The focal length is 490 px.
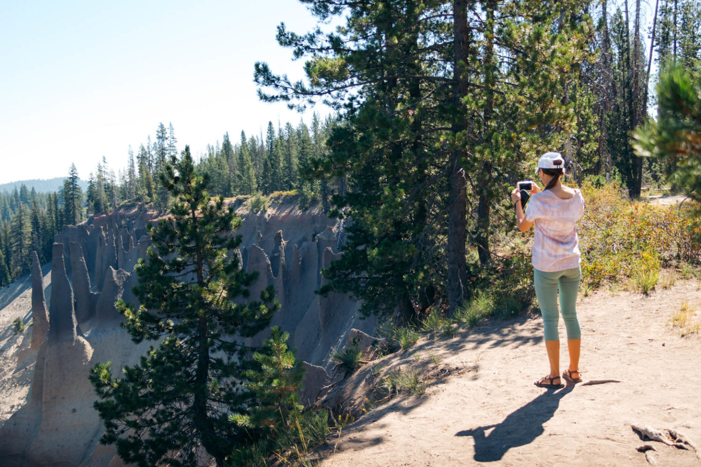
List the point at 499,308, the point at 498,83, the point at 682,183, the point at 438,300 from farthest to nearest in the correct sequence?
the point at 438,300
the point at 498,83
the point at 499,308
the point at 682,183

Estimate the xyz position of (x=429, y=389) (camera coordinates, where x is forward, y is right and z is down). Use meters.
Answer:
(5.27, 0.85, 1.68)

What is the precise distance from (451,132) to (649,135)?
6.35 metres

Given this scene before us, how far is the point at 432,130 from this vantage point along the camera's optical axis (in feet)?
29.6

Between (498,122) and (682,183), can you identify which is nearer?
(682,183)

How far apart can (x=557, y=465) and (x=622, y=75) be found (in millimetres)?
28749

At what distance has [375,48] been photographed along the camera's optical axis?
9742 mm

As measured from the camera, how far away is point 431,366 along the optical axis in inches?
230

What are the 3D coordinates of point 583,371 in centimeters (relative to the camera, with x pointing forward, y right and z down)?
(479, 228, 136)

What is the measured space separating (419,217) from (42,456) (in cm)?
1862

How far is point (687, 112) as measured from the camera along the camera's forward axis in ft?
7.97

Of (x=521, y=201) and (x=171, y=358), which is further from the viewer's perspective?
(x=171, y=358)

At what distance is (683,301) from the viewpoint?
6.12 metres

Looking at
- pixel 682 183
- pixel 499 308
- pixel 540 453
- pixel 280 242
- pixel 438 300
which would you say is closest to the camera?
pixel 682 183

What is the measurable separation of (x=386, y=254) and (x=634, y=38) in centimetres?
2309

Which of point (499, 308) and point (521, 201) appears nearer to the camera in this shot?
point (521, 201)

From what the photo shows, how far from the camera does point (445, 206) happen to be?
983 cm

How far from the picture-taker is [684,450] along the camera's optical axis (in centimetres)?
319

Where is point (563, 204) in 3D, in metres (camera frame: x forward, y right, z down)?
(4.24, 1.85, -0.25)

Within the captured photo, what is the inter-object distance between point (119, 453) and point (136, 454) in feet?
1.19

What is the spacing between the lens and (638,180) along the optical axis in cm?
2333

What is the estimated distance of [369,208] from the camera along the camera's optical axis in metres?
9.60

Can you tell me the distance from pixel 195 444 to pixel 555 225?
28.7 feet
